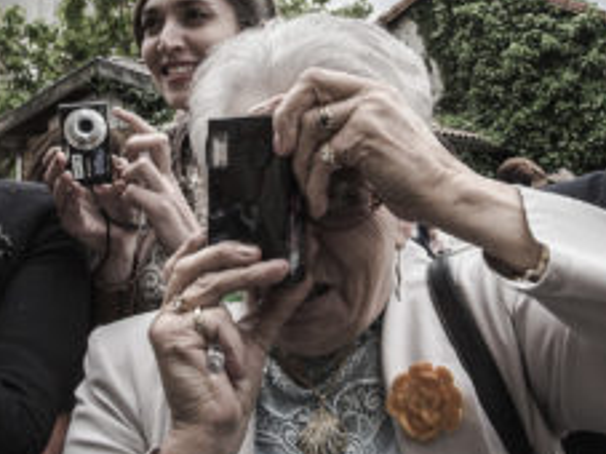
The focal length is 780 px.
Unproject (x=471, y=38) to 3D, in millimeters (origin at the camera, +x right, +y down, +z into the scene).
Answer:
(3496, -3927, 15718)

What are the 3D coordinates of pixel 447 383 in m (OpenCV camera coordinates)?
(0.28, 0.30, 1.55)

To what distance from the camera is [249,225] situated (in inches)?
56.6

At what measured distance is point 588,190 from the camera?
3940 mm

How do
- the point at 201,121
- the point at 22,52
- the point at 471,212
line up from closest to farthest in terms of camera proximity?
1. the point at 471,212
2. the point at 201,121
3. the point at 22,52

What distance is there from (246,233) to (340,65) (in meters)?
0.48

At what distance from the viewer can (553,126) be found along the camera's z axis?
14.8m

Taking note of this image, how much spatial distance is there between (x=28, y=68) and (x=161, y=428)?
54.4 feet

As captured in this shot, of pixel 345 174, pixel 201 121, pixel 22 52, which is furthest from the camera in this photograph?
pixel 22 52

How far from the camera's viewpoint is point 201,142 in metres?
1.92

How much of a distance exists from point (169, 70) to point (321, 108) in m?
1.81

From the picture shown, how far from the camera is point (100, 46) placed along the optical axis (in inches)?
634

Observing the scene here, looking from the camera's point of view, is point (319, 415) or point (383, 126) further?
point (319, 415)

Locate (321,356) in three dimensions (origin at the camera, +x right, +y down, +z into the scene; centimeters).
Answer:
(4, 28, 175)

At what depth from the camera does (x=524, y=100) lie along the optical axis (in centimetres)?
1499

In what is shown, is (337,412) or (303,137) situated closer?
(303,137)

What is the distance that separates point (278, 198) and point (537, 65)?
14.6 m

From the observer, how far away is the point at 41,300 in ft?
6.37

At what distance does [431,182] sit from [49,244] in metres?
1.14

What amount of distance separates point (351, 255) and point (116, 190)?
0.71 metres

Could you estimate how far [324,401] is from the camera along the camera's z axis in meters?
1.71

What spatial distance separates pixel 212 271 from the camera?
4.68ft
